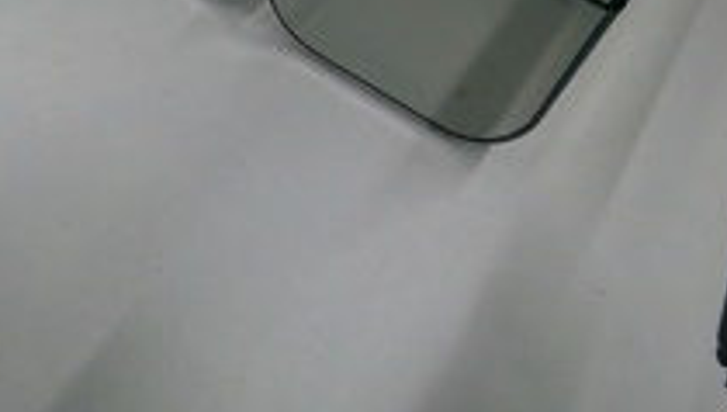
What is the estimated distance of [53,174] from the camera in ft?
0.436

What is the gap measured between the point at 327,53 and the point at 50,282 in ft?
0.240

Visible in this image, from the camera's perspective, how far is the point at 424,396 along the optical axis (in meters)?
0.129

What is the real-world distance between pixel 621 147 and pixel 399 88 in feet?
0.169

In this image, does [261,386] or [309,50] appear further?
[309,50]

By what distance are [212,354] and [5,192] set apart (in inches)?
1.88

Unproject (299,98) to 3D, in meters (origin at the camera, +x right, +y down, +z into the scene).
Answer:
(-0.014, -0.022, 0.155)

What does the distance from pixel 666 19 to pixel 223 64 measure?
0.115 metres

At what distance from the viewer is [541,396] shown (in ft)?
0.440

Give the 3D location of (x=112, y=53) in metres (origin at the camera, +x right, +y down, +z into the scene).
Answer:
(-0.052, -0.032, 0.150)

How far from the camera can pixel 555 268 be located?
0.488 ft

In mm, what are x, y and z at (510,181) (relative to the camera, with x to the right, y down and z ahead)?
(29, -5, 157)

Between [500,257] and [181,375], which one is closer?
[181,375]

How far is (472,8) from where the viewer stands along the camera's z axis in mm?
128

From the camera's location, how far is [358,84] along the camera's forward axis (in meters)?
0.160

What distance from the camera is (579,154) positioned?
165 millimetres

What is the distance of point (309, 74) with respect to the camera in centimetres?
15.9

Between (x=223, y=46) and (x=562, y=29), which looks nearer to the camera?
(x=562, y=29)

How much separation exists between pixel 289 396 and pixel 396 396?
18mm

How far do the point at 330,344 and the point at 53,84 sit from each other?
2.93 inches

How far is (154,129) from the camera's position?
0.470 ft
